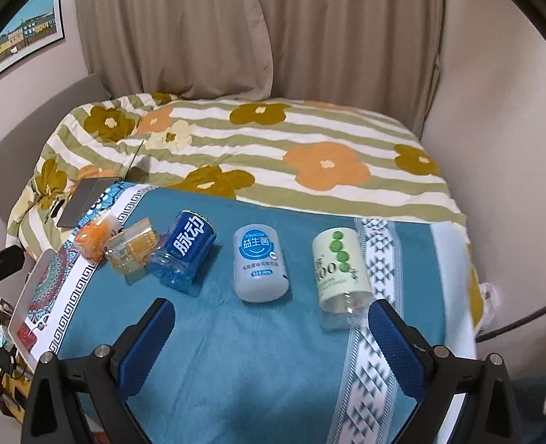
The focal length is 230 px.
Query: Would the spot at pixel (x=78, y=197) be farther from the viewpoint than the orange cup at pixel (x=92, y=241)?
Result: yes
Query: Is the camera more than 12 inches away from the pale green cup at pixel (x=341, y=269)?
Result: no
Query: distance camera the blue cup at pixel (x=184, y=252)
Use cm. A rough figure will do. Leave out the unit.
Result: 26
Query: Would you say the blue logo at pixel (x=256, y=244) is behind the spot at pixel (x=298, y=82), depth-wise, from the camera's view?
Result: no
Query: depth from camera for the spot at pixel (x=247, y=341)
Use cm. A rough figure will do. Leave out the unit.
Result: 24
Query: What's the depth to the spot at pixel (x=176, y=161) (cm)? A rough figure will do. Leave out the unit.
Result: 81
